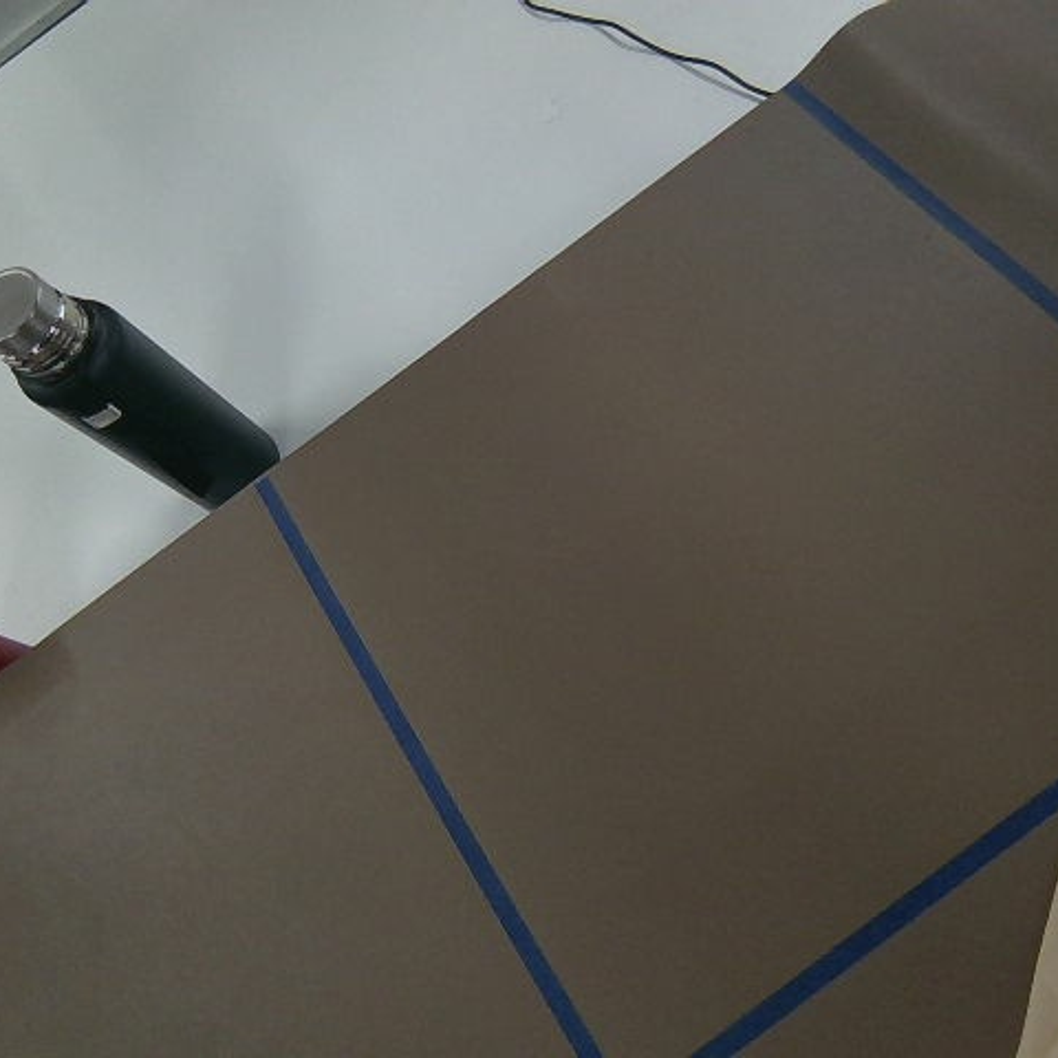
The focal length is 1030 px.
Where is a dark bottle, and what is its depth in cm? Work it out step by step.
Location: (80, 358)
Edges: (91, 434), (148, 340)
Size in pixels = sqrt((148 - 91)^2 + (434 - 340)^2) = 110 px
Physical size: about 6.5 cm
Depth = focal length * physical size / size in pixels = 1030 * 6.5 / 110 = 60.9 cm
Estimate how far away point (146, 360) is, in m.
0.611
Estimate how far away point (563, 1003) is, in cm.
47.2
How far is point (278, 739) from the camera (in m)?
0.558
